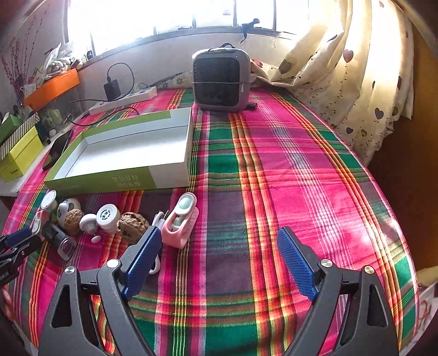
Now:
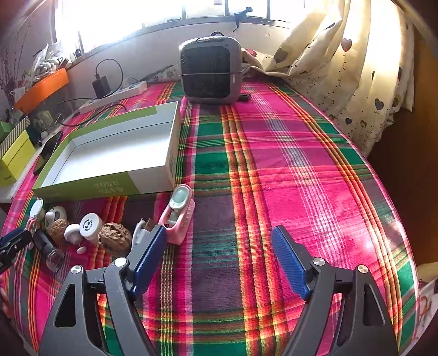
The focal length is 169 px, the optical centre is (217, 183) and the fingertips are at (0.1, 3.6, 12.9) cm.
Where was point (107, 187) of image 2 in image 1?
[125, 181]
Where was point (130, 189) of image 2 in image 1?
[147, 183]
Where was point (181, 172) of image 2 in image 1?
[195, 171]
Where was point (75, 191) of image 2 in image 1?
[90, 184]
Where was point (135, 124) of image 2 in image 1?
[149, 126]
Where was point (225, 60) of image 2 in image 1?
[235, 71]
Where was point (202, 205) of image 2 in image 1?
[215, 199]
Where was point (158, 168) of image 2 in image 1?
[176, 164]
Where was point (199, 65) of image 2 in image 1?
[210, 75]
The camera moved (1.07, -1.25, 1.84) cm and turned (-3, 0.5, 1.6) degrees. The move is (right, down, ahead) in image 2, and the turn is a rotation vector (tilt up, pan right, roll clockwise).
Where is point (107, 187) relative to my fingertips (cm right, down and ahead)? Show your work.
Same point in image 1: (125, 181)
Lens distortion: too large to triangulate
Depth ≈ 14.9 cm
Right of the camera ≈ -11.5 cm
Down from the camera ≈ 0.4 cm
From the fingertips = (right, down, depth) - fingertips = (-11.5, 0.4, 14.9) - (0.1, 3.6, 12.9) = (-11.6, -3.2, 2.0) cm
Between the fingers? no
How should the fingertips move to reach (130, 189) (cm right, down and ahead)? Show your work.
Same point in image 1: (147, 183)
Lens distortion: too large to triangulate
Depth ≈ 15.6 cm
Right of the camera ≈ -9.0 cm
Down from the camera ≈ 0.5 cm
From the fingertips = (right, down, depth) - fingertips = (-9.0, 0.5, 15.6) - (0.1, 3.6, 12.9) = (-9.1, -3.1, 2.7) cm
Between the fingers? no
